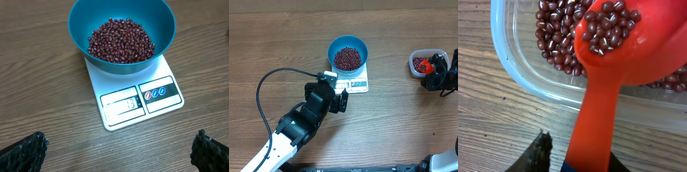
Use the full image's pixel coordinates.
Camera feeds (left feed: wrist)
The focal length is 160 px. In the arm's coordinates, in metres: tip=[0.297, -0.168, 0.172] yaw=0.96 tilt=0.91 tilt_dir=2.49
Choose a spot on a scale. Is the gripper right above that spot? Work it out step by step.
Scale: pixel (133, 103)
Spot straight below the gripper: (114, 154)
Error right in the image ~ 0.030 m
Error up in the image ~ 0.082 m
Image right, in the arm's axes = (cos(yaw), sin(yaw)) = (cos(0.96), sin(0.96)) = (0.574, 0.819)
Image up, in the arm's axes = (-sin(yaw), cos(yaw)) = (-0.819, 0.574)
Move = error right * image right + error up * image up = 0.030 * (0.574, 0.819) + 0.082 * (-0.819, 0.574) = (-0.050, 0.072) m
New position = tip + move = (0.297, -0.168) + (-0.050, 0.072) = (0.247, -0.096) m
Distance to move = sqrt((-0.050)**2 + 0.072**2) = 0.088 m
Lined up (within 0.02 m)? 0.088 >= 0.02, so no
